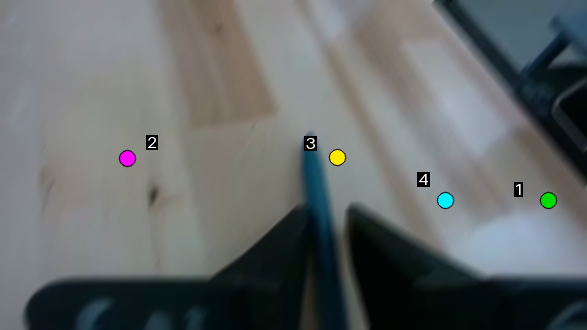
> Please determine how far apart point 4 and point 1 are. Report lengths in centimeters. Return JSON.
{"answer_cm": 5.2}
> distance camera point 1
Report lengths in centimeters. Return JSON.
{"answer_cm": 13.0}
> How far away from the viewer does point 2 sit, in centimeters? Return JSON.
{"answer_cm": 10.3}
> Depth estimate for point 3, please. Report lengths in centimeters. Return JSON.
{"answer_cm": 11.9}
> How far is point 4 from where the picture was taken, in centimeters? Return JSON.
{"answer_cm": 12.0}
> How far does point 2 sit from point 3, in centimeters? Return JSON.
{"answer_cm": 7.7}
